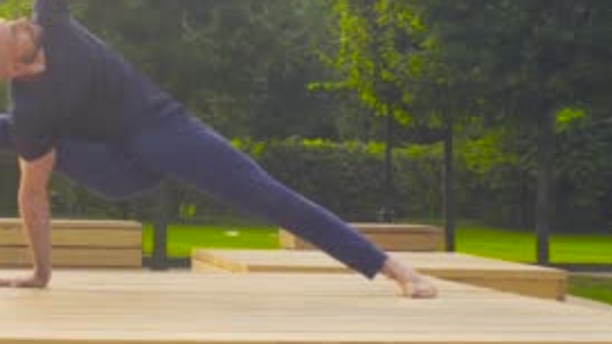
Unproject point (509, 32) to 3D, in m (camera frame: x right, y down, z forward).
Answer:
(2.69, -1.84, 23.93)

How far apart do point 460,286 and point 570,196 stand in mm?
33362

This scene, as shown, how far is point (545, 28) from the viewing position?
23622 mm

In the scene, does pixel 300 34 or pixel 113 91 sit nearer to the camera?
pixel 113 91

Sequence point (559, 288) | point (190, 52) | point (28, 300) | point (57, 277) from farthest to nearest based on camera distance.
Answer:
point (190, 52) > point (559, 288) > point (57, 277) > point (28, 300)

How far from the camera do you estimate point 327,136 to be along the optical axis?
4771 cm

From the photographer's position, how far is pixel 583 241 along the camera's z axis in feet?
127

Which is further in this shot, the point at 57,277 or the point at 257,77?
the point at 257,77

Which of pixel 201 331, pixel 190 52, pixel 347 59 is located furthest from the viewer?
pixel 347 59

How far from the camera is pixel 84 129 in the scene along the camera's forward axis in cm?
694

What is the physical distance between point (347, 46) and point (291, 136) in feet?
40.8

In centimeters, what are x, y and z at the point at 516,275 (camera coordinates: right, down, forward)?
(146, 72, 1263)

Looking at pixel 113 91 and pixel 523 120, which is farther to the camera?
pixel 523 120

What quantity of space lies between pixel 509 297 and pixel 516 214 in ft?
111

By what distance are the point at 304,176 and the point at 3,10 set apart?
46.1ft

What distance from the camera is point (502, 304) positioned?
7.48 metres

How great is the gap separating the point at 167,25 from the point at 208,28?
73 cm

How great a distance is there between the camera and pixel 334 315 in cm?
653

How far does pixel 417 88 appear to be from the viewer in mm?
26410

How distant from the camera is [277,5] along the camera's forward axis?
25.1 metres

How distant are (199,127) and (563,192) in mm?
35089

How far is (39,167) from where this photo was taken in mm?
7055

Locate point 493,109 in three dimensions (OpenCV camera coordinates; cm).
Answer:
(261, -88, 2521)
